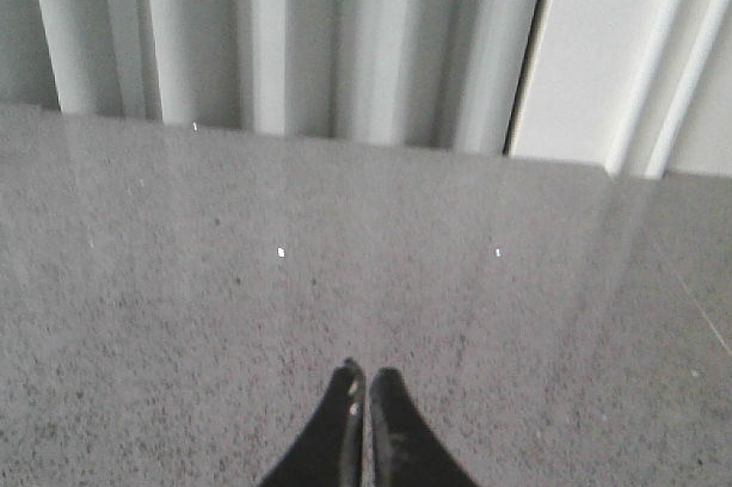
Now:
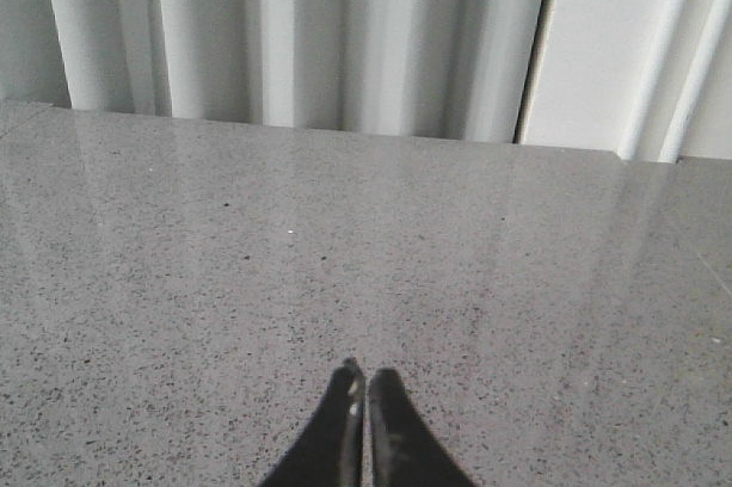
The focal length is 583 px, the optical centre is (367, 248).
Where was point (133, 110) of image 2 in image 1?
[122, 116]
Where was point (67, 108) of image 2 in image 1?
[56, 112]
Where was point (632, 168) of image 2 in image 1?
[619, 184]
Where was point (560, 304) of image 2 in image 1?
[545, 334]
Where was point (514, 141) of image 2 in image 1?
[503, 153]
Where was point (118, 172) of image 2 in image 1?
[108, 184]
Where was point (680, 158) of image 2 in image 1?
[666, 173]
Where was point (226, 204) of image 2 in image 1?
[217, 221]
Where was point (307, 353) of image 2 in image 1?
[297, 387]
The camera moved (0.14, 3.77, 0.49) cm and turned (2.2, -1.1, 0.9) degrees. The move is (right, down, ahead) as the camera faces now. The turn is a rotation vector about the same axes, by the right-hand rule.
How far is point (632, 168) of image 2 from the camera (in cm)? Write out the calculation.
Same point in image 1: (619, 184)
Lens distortion: small
Without the rotation = (619, 184) rotated by (-2.2, 1.1, -0.9) degrees = (631, 202)
Parallax in y = 202 − 168 = 34 px
Pixels from centre = 202 − 248 = -46 px
Depth = (focal length × move down − pixels from centre × move ahead) ÷ parallax = (583 × 3.77 − (-46) × 0.49) ÷ 34 = (2197.91 − (-22.54)) ÷ 34 = 2220.45 ÷ 34 = 65.3 cm
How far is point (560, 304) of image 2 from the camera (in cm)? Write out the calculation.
Same point in image 1: (545, 334)
Lens distortion: small
Without the rotation = (545, 334) rotated by (-2.2, 1.1, -0.9) degrees = (560, 355)
Parallax in y = 355 − 304 = 51 px
Pixels from centre = 355 − 248 = 107 px
Depth = (focal length × move down − pixels from centre × move ahead) ÷ parallax = (583 × 3.77 − 107 × 0.49) ÷ 51 = (2197.91 − 52.43) ÷ 51 = 2145.48 ÷ 51 = 42.1 cm
